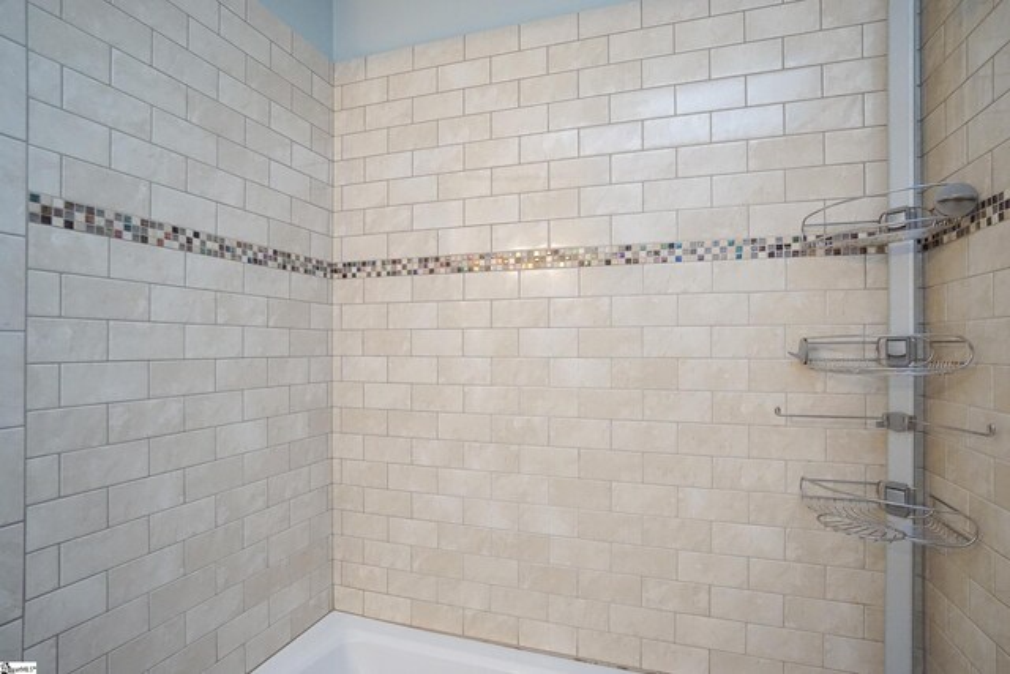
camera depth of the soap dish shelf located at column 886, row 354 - 90.3 cm
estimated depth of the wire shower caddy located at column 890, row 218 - 90.1 cm
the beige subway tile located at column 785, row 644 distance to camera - 96.9 cm
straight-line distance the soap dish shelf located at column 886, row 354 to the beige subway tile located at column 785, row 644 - 51.8 cm
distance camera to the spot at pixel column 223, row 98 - 97.7 cm
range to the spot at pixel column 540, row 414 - 109.5 cm
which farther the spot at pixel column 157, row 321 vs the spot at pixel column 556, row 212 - the spot at pixel column 556, row 212
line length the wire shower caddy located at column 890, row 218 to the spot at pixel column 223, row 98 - 112.2 cm
